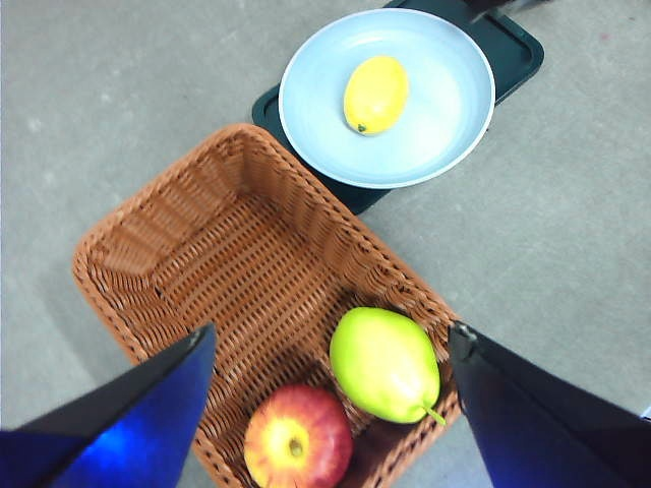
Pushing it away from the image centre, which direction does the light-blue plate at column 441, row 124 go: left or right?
Right
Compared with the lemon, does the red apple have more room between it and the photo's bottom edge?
No
